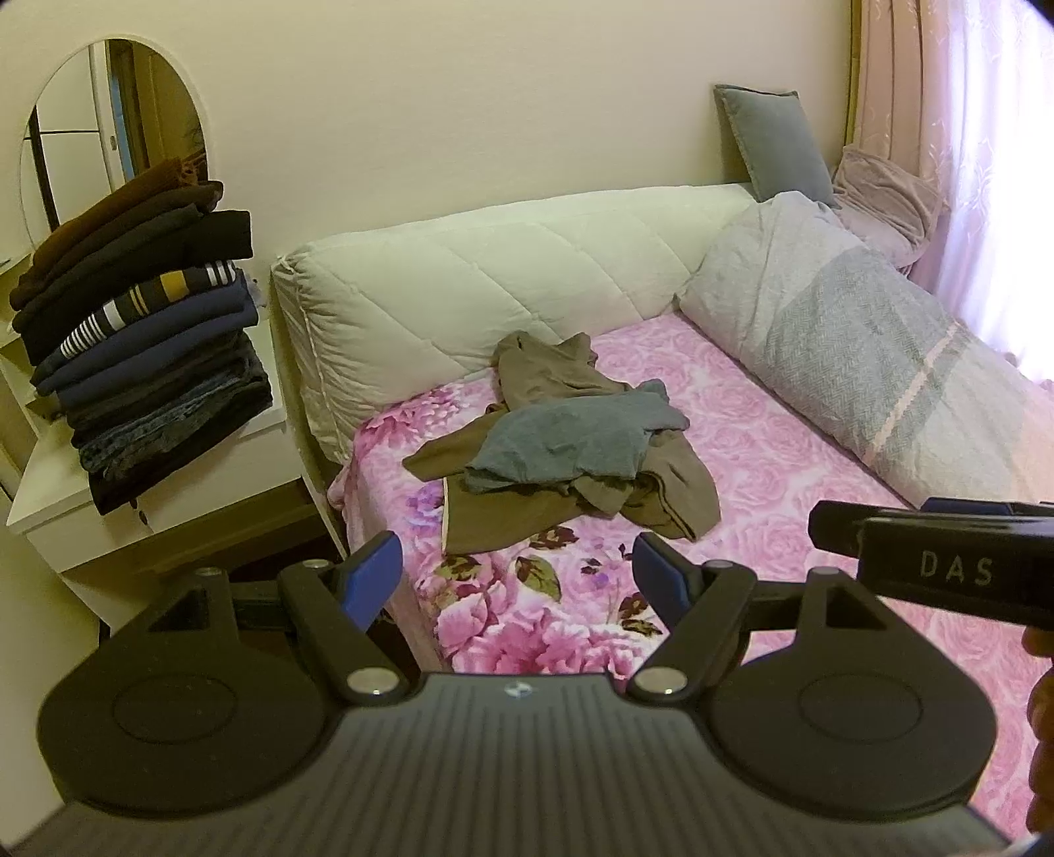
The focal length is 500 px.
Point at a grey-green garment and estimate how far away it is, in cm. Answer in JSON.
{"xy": [554, 442], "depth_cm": 79.5}
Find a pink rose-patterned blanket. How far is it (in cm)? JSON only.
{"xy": [554, 602], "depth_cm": 66.0}
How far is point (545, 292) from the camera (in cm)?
102.7
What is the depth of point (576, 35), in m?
0.913
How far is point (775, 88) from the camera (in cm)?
120.2
